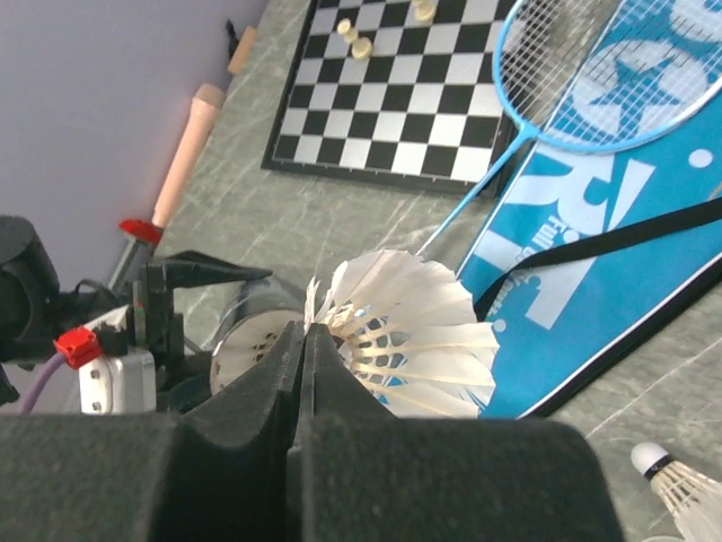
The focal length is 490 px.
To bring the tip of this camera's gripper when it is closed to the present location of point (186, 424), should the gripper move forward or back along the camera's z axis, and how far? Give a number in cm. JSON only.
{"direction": "back", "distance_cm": 11.1}

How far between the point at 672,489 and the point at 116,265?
0.755 meters

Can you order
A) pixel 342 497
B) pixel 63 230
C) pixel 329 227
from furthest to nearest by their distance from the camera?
1. pixel 63 230
2. pixel 329 227
3. pixel 342 497

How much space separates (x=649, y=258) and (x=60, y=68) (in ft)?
2.257

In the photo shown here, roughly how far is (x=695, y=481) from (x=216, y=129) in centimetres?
70.1

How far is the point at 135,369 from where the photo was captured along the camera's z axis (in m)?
0.288

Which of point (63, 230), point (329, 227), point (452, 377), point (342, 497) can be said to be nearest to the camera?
point (342, 497)

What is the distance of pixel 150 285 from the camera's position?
330mm

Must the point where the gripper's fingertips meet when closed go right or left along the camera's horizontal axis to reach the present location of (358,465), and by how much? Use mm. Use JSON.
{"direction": "right", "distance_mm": 16}

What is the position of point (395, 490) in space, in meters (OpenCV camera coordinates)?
(0.002, 0.014, 0.031)

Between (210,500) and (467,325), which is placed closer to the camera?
(210,500)

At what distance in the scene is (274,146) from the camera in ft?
2.131

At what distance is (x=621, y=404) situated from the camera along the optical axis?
437 millimetres

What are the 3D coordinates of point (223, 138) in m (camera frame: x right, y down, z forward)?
(-0.209, -0.201, 0.728)

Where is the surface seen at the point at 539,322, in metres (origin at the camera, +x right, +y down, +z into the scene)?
(0.166, 0.048, 0.469)

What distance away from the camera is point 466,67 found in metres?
0.541

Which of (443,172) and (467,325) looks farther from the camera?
(443,172)

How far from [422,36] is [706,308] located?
1.317 feet

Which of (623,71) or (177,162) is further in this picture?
(177,162)

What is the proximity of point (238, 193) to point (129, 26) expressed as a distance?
0.264 m

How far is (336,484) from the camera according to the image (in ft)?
0.100

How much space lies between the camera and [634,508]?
0.419 meters

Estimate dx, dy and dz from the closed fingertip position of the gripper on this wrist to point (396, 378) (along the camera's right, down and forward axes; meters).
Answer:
(0.029, 0.021, 0.028)

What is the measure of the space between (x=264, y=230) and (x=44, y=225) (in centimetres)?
30.8

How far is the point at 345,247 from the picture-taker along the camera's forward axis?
59.3 centimetres

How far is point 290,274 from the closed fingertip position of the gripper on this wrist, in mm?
481

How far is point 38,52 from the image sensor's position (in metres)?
0.558
